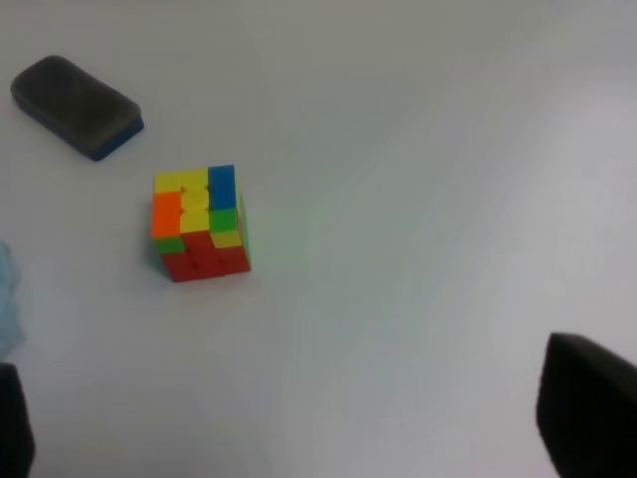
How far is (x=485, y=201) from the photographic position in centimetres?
46.7

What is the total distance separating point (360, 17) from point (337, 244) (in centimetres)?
26.5

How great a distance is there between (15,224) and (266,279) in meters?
0.20

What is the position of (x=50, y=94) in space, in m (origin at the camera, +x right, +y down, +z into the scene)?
(-0.233, -0.134, 0.523)

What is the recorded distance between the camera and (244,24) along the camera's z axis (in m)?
0.59

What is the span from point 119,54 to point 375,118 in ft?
0.82

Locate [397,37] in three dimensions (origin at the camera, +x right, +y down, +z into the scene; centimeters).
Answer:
(6.9, -20.1, 57.5)

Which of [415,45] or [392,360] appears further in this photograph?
[415,45]

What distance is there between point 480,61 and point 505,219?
177 millimetres

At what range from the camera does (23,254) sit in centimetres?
45.3

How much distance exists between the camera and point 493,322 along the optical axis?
41.1 cm

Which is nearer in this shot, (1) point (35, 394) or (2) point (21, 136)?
(1) point (35, 394)

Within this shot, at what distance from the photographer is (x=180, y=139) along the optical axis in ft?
1.68

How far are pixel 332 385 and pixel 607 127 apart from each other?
12.40 inches

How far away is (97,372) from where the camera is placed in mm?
400

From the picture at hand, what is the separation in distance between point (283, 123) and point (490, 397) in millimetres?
278

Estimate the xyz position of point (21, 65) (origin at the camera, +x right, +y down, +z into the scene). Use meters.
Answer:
(-0.280, -0.172, 0.569)

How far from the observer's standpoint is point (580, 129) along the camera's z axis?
1.656 ft

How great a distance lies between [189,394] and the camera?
38.9cm

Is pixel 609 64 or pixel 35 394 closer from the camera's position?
pixel 35 394

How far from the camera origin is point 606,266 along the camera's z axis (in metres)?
0.43
